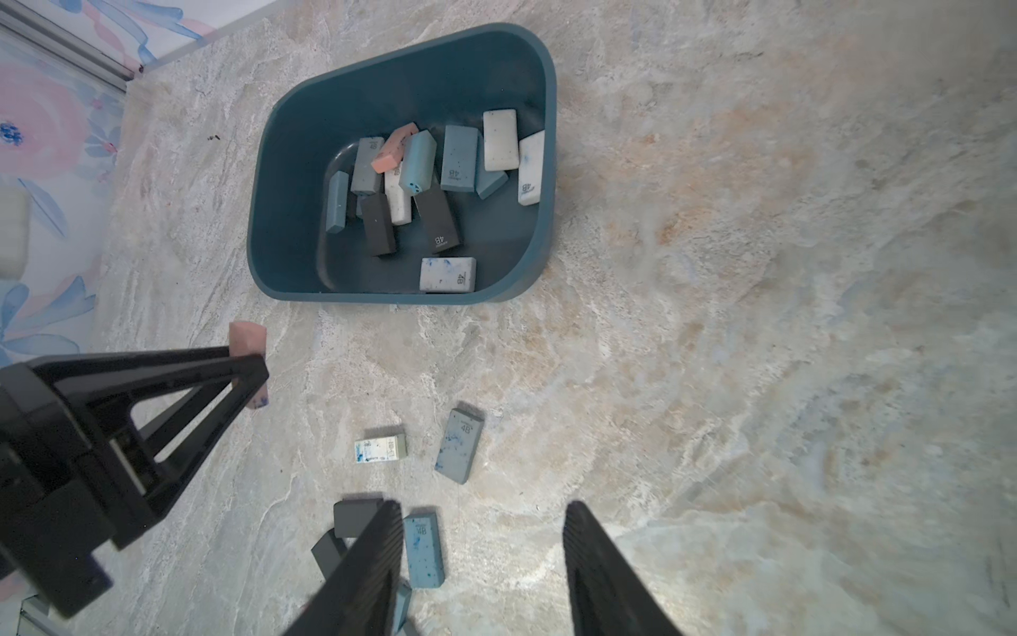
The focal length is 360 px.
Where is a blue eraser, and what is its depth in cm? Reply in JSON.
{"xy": [425, 564], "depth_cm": 25.7}
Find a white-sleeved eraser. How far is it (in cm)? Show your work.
Pixel: (499, 120)
Edges: (500, 110), (502, 169)
Size in the image = √((502 - 500)² + (169 - 110)²) = 59 px
Real size ≈ 4.5 cm
Distance = focal length · real size / size in the image = 360 · 4.5 / 59 = 27.5 cm
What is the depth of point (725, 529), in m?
0.20
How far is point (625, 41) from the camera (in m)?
0.25
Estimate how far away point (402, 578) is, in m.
0.27
